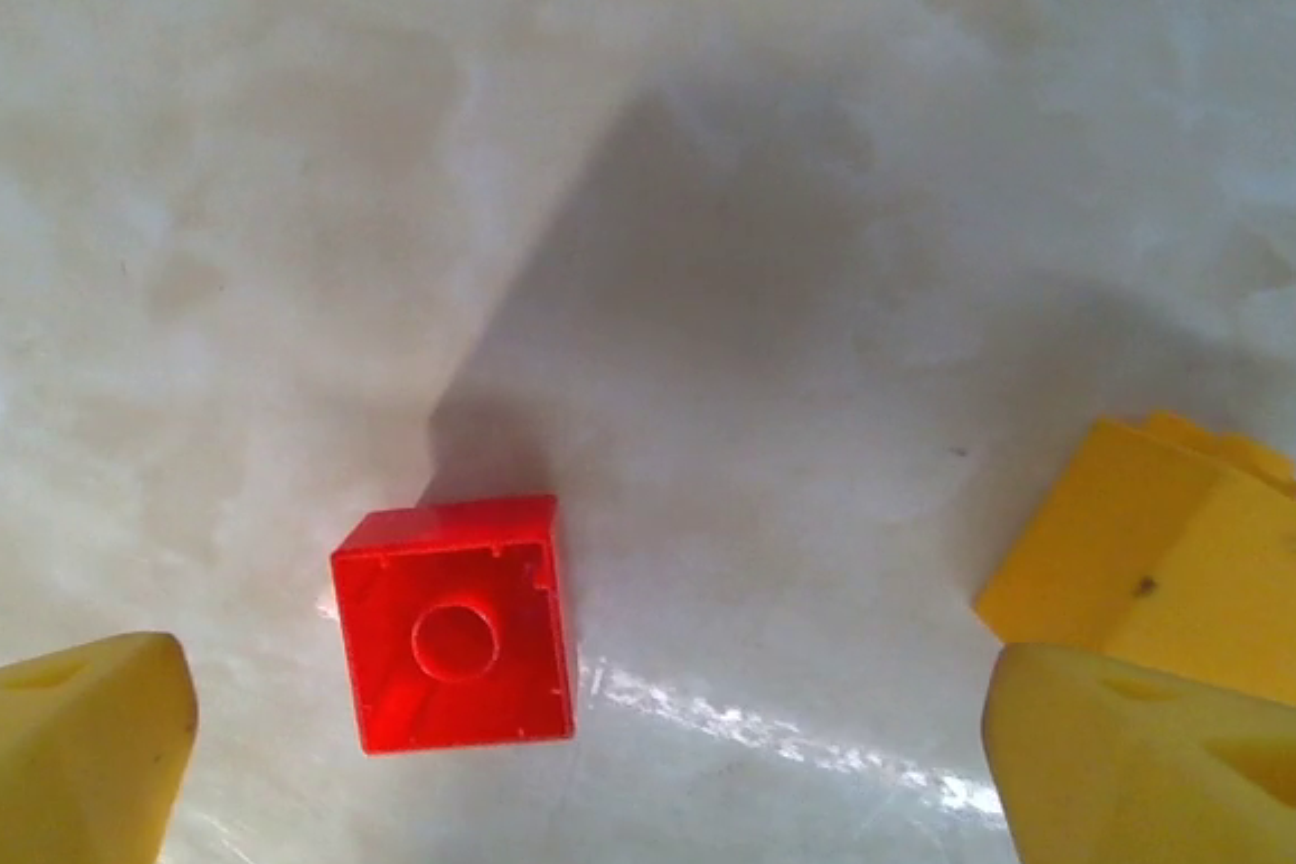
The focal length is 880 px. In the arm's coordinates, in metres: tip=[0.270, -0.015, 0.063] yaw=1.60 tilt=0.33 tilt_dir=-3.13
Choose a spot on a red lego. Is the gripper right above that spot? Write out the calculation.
Red lego: at (448, 596)
Where the gripper would land: (586, 529)
Gap right in the picture ~ -0.019 m
Gap up in the picture ~ -0.004 m
Picture right, in the arm's axes = (cos(yaw), sin(yaw)) = (cos(1.60), sin(1.60)) = (-0.029, 1.000)
Picture up, in the arm's axes = (-sin(yaw), cos(yaw)) = (-1.000, -0.029)
Move = gap right * picture right + gap up * picture up = -0.019 * (-0.029, 1.000) + (-0.004) * (-1.000, -0.029) = (0.005, -0.019) m
Goal = tip + move = (0.270, -0.015) + (0.005, -0.019) = (0.275, -0.034) m
Distance to move = sqrt(0.005**2 + (-0.019)**2) = 0.01965 m
Lined up (within 0.02 m)? 0.01965 < 0.02, so yes
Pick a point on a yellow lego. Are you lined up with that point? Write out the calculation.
Yellow lego: at (1165, 556)
Where the gripper would land: (586, 529)
Gap right in the picture ~ 0.075 m
Gap up in the picture ~ 0.007 m, ignoring height (the point only appears below the landing spot because of the viewpoint)
Picture right, in the arm's axes = (cos(yaw), sin(yaw)) = (cos(1.60), sin(1.60)) = (-0.029, 1.000)
Picture up, in the arm's axes = (-sin(yaw), cos(yaw)) = (-1.000, -0.029)
Move = gap right * picture right + gap up * picture up = 0.075 * (-0.029, 1.000) + 0.007 * (-1.000, -0.029) = (-0.009, 0.075) m
Goal = tip + move = (0.270, -0.015) + (-0.009, 0.075) = (0.261, 0.060) m
Distance to move = sqrt((-0.009)**2 + 0.075**2) = 0.076 m
Lined up (within 0.02 m)? 0.076 >= 0.02, so no
